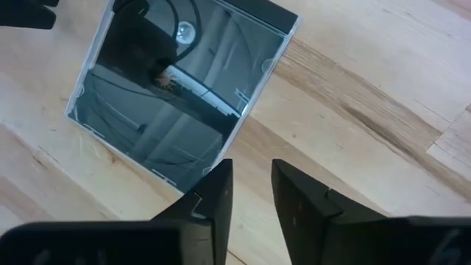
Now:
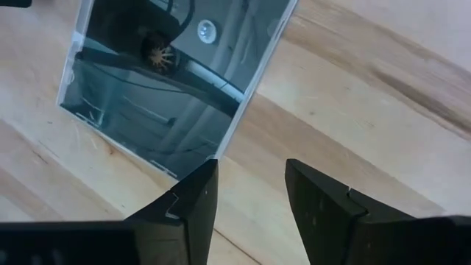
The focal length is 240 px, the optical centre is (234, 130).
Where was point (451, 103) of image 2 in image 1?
[399, 133]
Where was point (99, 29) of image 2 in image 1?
[112, 50]
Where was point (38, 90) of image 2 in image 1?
[45, 99]
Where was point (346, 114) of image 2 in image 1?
[322, 137]
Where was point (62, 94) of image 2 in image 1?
[71, 106]
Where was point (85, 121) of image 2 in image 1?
[92, 131]
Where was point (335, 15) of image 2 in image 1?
[315, 59]
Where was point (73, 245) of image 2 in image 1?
on the gripper
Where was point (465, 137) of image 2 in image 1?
[409, 160]
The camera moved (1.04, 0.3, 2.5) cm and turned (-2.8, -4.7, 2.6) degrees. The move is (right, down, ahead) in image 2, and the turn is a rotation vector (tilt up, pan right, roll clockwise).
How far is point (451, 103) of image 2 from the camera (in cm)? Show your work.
Same point in image 1: (399, 133)
Lens distortion: small
Without the rotation = (399, 133) rotated by (2.8, 4.7, -2.6) degrees = (430, 113)
Shift in x = 430 - 451 = -21 px
Pixels from centre = 430 - 234 = 196 px
Depth = (focal length * move right - pixels from centre * move ahead) / shift = (240 * 1.04 - 196 * 2.5) / (-21) = (249.6 - 490) / (-21) = -240.4 / (-21) = 11.4 cm
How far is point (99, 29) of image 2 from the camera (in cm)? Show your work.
Same point in image 1: (112, 50)
Lens distortion: small
Without the rotation = (112, 50) rotated by (2.8, 4.7, -2.6) degrees = (130, 45)
Shift in x = 130 - 99 = 31 px
Pixels from centre = 130 - 234 = -104 px
Depth = (focal length * move right - pixels from centre * move ahead) / shift = (240 * 1.04 - (-104) * 2.5) / 31 = (249.6 - (-260)) / 31 = 509.6 / 31 = 16.4 cm
